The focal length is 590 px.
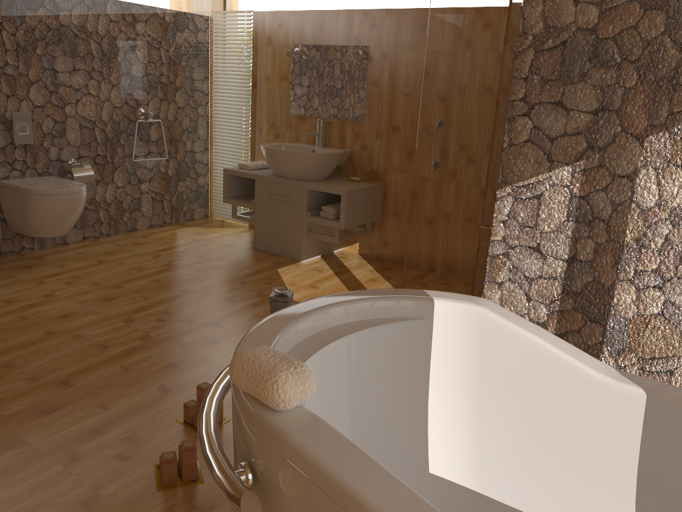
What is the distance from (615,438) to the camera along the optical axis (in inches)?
55.7

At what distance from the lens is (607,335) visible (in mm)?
2387

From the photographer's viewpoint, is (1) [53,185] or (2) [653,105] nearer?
(2) [653,105]

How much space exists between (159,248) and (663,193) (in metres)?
3.32

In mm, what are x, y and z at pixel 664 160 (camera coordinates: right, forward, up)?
(1179, 2154, 349)

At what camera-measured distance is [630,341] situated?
2341mm

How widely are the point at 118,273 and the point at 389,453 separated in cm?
266

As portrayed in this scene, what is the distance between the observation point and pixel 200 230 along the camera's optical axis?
4923 mm

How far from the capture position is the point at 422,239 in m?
3.40

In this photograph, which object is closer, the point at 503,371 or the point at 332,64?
the point at 503,371

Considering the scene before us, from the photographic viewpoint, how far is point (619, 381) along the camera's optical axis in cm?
140

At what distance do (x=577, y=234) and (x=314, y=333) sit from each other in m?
1.40

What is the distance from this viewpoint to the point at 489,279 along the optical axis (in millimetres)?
2632

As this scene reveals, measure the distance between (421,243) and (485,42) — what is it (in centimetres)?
114

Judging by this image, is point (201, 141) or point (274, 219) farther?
point (201, 141)

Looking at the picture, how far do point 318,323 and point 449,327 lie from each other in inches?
14.9

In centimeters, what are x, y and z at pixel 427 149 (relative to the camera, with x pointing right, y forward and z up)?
(47, 325, 58)

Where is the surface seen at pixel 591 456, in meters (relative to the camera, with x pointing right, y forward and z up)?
(0.61, 1.45, -0.49)

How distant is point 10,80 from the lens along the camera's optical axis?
12.2 ft

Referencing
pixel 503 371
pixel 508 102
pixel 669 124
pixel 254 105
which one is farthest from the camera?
pixel 254 105

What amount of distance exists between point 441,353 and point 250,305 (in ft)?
6.29

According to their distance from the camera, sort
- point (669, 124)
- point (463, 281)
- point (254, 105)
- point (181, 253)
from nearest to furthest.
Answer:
point (669, 124)
point (463, 281)
point (181, 253)
point (254, 105)

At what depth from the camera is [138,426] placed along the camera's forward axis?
2137 millimetres
